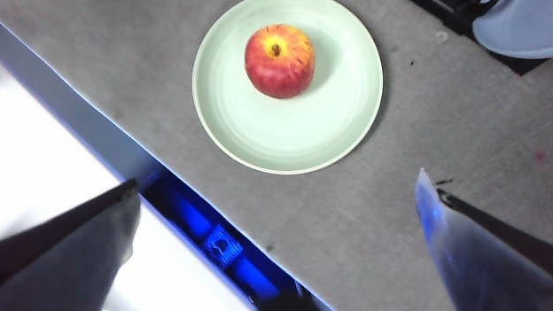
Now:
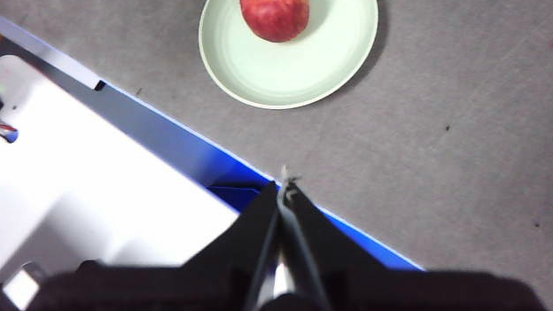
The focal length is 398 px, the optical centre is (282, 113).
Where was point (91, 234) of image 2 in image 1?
hidden
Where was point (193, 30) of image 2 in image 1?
[186, 59]
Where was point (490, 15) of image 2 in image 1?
[487, 112]
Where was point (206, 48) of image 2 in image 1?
[199, 89]
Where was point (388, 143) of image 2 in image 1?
[369, 223]
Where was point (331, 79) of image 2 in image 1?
[325, 149]
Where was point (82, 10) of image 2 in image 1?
[61, 6]
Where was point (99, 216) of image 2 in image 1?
hidden
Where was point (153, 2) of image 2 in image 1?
[145, 15]
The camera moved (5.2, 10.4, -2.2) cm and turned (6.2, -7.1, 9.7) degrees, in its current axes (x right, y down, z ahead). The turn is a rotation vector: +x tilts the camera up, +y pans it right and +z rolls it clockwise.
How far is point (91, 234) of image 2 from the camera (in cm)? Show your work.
In image 1: hidden, so can't triangulate
Estimated depth: about 43.8 cm
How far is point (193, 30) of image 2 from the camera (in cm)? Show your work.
In image 1: (186, 59)
Lens distortion: small
Without the rotation = (186, 59) rotated by (-6.2, 7.1, -9.7) degrees = (233, 115)
Parallax in y = 115 - 30 = 85 px
Pixels from centre = 115 - 113 = 2 px
Depth = (focal length * move down - pixels from centre * move ahead) / parallax = (398 * 10.4 - 2 * (-2.2)) / 85 = (4139.2 - (-4.4)) / 85 = 4143.6 / 85 = 48.7 cm
